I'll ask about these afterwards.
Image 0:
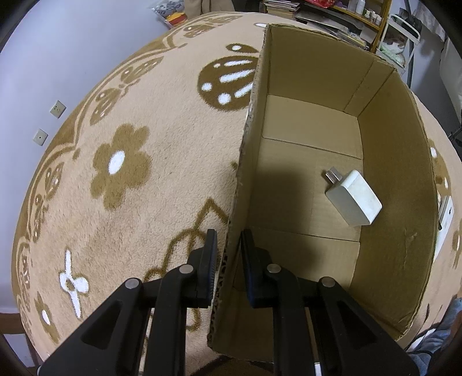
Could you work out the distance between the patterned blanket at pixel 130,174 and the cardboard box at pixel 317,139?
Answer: 23.2 cm
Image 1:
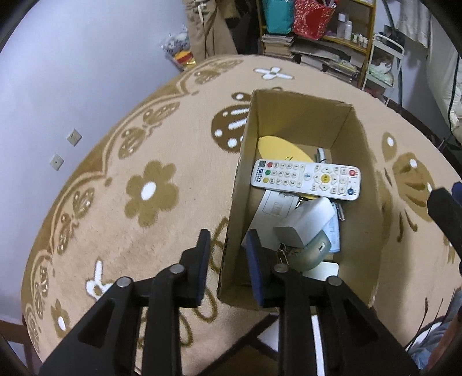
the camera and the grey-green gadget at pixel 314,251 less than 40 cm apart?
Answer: Yep
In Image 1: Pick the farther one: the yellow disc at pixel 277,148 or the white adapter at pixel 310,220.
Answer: The yellow disc
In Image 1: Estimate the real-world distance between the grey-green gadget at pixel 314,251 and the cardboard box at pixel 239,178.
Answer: 11.1 cm
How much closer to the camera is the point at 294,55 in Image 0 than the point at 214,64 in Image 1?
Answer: 36.5 cm
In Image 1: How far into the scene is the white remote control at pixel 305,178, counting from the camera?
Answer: 20.4 cm
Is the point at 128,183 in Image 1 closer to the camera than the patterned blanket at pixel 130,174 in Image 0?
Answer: Nope
